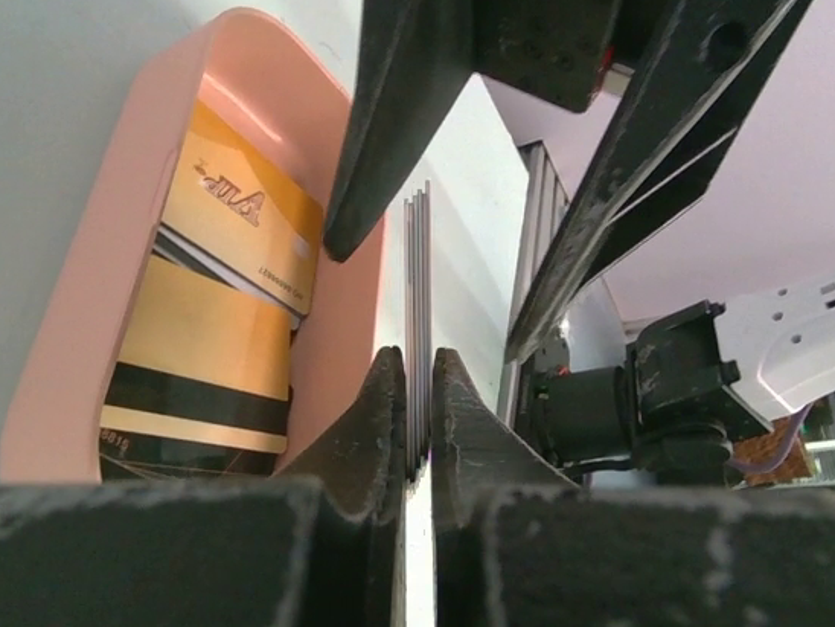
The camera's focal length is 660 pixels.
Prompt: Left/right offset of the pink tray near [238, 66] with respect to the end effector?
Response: Left 70mm

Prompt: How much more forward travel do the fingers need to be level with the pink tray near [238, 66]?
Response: 138mm

